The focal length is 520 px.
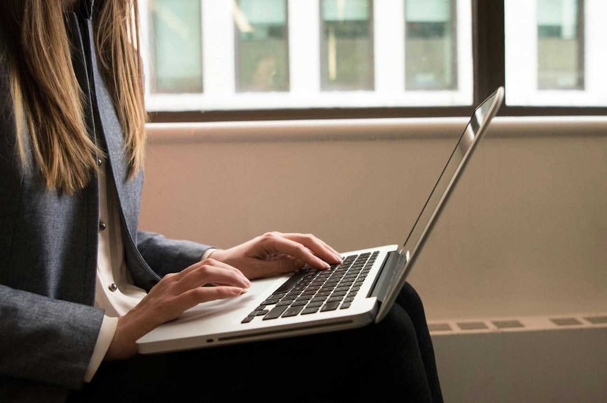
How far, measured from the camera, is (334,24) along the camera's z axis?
147cm

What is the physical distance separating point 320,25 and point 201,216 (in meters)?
0.64

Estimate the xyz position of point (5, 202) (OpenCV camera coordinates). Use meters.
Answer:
(-0.35, 0.00, 0.62)

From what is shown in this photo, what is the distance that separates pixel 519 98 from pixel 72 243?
49.6 inches

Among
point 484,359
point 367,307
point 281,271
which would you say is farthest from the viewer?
point 484,359

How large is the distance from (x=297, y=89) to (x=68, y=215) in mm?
900

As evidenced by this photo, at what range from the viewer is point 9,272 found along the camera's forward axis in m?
0.62

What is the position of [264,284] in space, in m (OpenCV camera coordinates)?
(-0.06, 0.12, 0.77)

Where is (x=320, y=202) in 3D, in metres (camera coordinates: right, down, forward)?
(0.04, 0.00, 1.35)

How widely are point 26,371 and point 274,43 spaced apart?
1133 millimetres

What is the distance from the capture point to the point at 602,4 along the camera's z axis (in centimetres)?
151

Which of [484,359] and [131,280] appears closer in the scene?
[131,280]

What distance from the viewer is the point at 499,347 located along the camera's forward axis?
1276 millimetres

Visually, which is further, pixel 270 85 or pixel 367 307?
pixel 270 85

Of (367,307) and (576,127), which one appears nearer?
(367,307)

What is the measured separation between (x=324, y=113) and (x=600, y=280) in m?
0.88

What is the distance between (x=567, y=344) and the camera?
1.29m

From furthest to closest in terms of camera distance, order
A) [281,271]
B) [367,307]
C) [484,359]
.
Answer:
[484,359], [281,271], [367,307]

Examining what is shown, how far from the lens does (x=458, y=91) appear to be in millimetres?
1482

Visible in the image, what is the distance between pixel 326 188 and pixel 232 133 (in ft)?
0.92

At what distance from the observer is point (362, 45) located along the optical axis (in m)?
1.48

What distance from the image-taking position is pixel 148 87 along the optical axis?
4.71ft

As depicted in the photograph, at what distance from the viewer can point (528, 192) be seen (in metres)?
1.37
